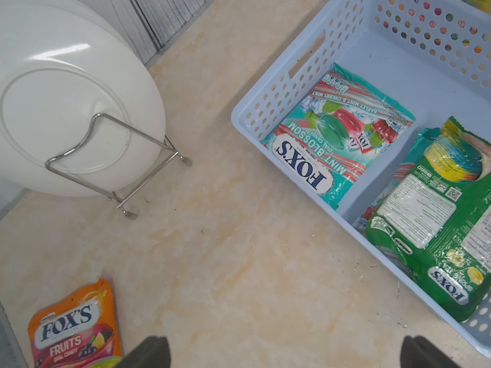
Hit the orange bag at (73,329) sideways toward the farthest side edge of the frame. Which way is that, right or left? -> Right.
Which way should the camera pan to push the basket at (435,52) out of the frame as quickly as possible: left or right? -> Left.
